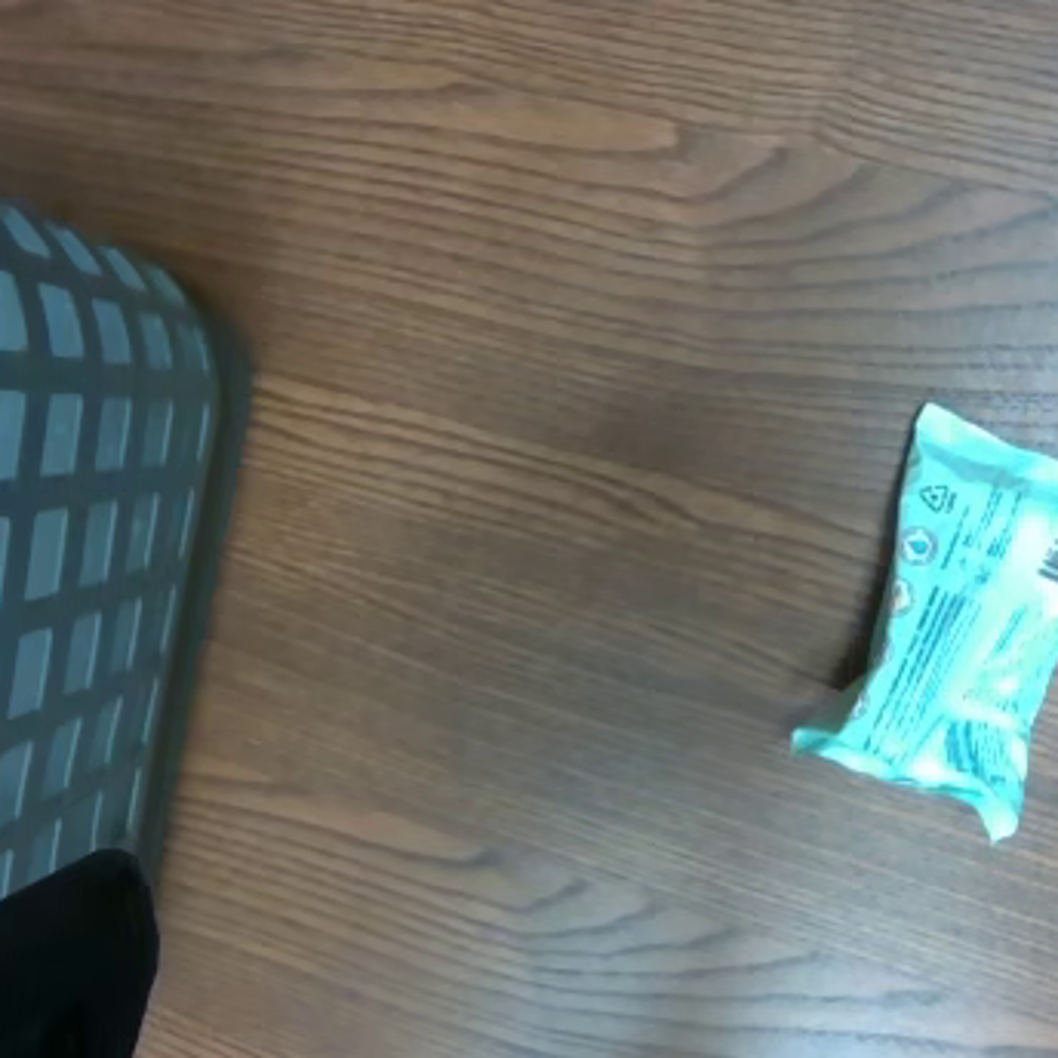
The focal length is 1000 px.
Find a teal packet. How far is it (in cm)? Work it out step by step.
Position in the image: (1019, 539)
Edge pixels: (895, 782), (1047, 456)
Size in pixels = sqrt((1047 - 895)^2 + (782 - 456)^2) = 360 px
Real size ≈ 12.2 cm
Depth = focal length * real size / size in pixels = 1000 * 12.2 / 360 = 33.9 cm
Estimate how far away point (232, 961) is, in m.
0.433
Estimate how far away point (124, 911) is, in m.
0.092
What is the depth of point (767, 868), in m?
0.381
